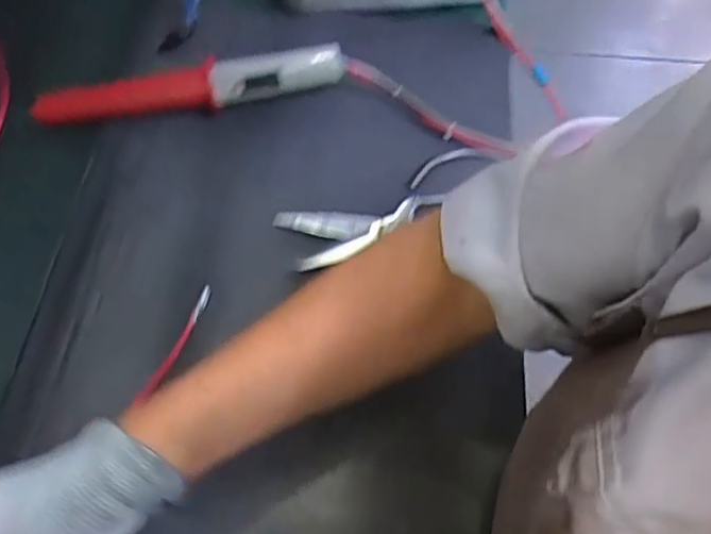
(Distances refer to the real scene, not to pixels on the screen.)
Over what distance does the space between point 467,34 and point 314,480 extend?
17.98 inches

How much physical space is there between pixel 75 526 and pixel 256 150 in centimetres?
33.5

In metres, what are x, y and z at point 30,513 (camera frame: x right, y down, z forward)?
(-0.136, 0.103, 0.266)

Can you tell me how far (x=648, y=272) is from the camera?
24.6cm

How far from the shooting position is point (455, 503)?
1.304ft

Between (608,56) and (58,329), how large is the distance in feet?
6.43

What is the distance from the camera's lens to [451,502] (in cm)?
39.7

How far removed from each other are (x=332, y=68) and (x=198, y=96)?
0.12 m

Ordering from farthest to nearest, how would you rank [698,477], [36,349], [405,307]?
1. [36,349]
2. [405,307]
3. [698,477]

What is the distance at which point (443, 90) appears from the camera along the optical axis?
2.223ft

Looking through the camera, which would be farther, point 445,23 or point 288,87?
point 445,23

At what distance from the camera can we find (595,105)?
81.94 inches

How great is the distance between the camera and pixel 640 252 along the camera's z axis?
0.819 feet

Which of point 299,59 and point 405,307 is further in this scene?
point 299,59

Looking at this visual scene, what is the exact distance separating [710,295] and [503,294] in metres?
0.11

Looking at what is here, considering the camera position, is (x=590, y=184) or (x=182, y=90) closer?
(x=590, y=184)

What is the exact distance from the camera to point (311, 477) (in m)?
0.40

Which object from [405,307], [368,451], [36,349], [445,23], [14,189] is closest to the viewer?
[405,307]

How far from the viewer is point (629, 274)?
10.38 inches

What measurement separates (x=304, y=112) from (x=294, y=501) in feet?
1.05

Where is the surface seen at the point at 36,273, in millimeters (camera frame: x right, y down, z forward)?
(-241, 5, 479)

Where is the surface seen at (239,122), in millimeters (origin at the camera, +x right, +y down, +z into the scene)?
(-98, -122, 540)

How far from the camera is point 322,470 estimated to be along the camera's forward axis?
0.40 m
